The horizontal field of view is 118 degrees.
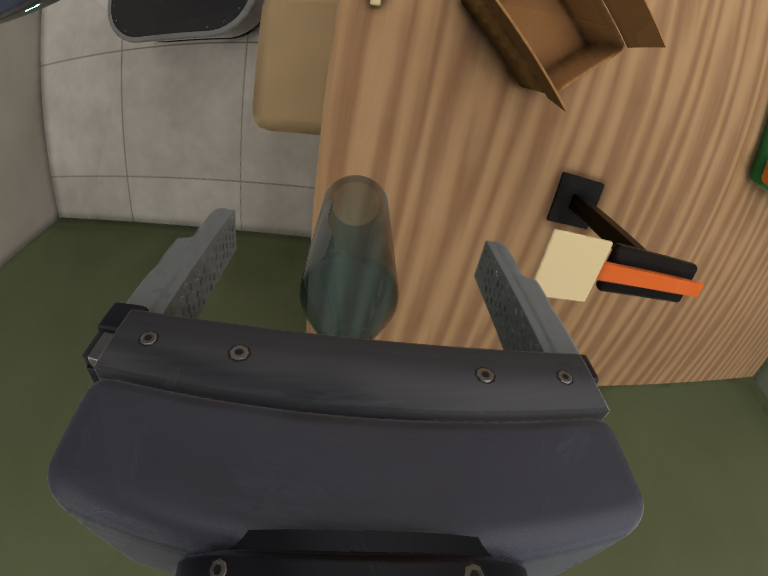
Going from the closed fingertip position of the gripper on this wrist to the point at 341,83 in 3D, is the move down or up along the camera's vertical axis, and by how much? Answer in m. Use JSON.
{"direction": "up", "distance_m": 0.262}

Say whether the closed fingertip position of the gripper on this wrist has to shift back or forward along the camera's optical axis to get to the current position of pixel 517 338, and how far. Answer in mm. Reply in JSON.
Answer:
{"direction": "back", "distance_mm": 40}

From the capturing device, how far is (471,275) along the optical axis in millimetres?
651

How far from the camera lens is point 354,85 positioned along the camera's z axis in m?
0.46

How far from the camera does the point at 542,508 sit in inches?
1.95

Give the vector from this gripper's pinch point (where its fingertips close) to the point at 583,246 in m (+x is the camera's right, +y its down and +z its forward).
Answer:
(0.205, -0.020, 0.164)

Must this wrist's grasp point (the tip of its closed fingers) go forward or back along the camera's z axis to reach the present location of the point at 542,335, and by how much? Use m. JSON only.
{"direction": "back", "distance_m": 0.051}

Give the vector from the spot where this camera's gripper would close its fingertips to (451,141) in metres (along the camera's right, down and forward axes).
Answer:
(0.110, -0.195, 0.351)

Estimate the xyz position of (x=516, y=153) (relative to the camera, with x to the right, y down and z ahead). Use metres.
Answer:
(0.204, -0.207, 0.524)

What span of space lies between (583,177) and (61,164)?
183.1 centimetres

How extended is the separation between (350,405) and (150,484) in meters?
0.04

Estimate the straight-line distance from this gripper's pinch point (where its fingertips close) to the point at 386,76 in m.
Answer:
0.40

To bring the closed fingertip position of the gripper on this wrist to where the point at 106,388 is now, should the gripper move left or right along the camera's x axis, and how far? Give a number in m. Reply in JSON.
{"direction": "left", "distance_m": 0.040}

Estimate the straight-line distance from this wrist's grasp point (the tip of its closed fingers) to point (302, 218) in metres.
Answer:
1.24

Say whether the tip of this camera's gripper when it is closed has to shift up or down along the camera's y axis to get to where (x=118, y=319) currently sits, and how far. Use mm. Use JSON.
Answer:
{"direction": "down", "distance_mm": 28}

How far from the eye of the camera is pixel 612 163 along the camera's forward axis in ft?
1.74

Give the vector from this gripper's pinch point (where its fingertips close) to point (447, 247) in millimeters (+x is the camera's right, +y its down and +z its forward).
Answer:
(117, -48, 454)

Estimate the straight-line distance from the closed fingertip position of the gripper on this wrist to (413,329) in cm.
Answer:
56.8

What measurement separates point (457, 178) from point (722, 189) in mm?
612

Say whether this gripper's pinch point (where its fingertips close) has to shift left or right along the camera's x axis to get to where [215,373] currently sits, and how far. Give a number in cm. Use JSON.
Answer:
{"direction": "left", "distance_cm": 2.1}
